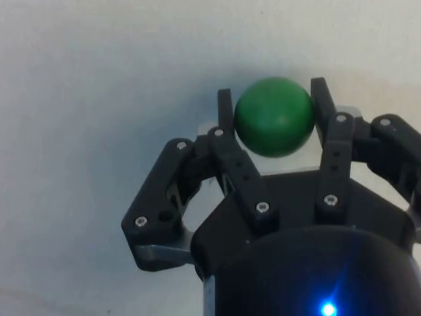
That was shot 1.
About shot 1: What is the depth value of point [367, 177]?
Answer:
344 millimetres
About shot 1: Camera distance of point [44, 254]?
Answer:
411 millimetres
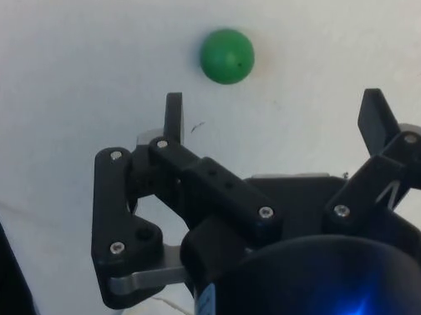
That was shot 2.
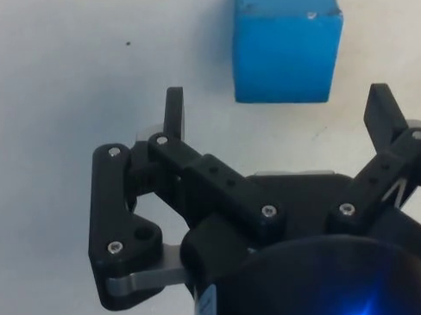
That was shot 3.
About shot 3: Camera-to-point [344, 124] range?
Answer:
351 millimetres
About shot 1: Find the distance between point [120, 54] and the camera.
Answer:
283 millimetres
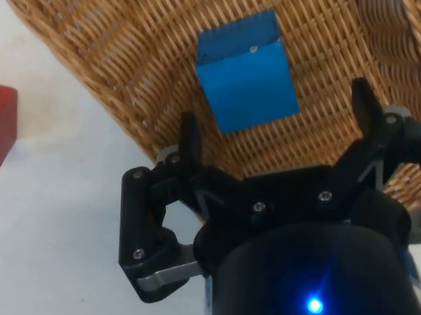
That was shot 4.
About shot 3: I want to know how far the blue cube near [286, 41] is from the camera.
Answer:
258 millimetres
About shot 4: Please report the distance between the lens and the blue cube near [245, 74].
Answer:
248 millimetres
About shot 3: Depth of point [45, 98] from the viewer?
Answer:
338 millimetres
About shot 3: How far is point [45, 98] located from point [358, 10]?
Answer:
199 millimetres
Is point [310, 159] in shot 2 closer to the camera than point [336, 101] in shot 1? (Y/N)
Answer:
N
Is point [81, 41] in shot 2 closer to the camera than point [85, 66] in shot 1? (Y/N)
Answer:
N
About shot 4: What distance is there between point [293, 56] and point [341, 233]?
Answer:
208 millimetres
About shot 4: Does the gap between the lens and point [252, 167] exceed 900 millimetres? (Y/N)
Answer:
N
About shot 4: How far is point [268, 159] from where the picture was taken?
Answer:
356 millimetres
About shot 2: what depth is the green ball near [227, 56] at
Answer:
391 millimetres
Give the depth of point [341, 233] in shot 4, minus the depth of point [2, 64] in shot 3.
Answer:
-210 millimetres
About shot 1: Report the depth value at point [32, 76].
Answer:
295 millimetres
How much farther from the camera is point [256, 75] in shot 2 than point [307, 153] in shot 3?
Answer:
76 millimetres
